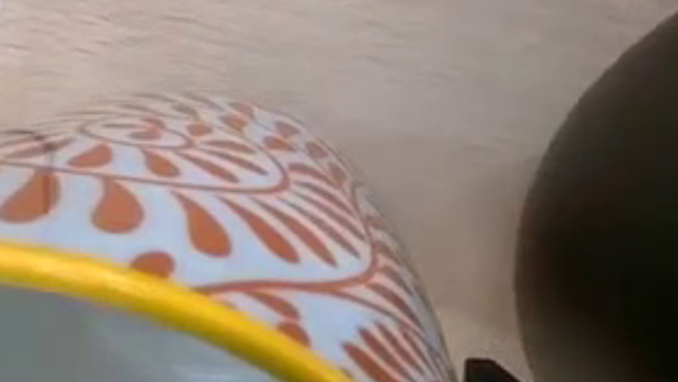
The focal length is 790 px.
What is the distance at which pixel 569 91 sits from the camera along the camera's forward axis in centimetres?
18.3

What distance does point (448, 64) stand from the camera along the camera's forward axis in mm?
184

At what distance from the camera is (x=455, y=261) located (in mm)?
179

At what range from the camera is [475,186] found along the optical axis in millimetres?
181

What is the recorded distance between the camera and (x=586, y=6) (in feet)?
0.608

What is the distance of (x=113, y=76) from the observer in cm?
18.4

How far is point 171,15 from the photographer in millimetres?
186

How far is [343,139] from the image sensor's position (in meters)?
0.182

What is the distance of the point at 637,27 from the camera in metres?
0.185

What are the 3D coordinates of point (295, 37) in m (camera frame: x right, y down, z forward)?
(-0.010, -0.035, 0.185)

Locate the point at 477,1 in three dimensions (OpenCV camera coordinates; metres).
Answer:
(0.032, -0.043, 0.186)
